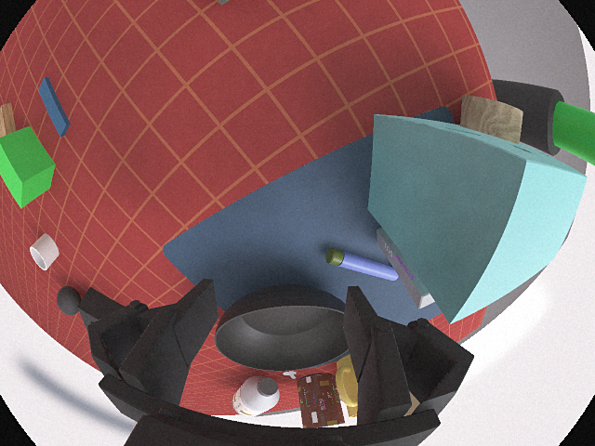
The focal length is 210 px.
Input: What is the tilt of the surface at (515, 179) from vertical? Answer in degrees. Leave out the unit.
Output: 0
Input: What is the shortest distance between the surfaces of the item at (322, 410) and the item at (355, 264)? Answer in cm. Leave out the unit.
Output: 25.8
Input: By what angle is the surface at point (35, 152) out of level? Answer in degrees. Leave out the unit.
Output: 90
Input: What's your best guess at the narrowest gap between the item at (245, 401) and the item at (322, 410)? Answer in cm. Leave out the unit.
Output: 4.1
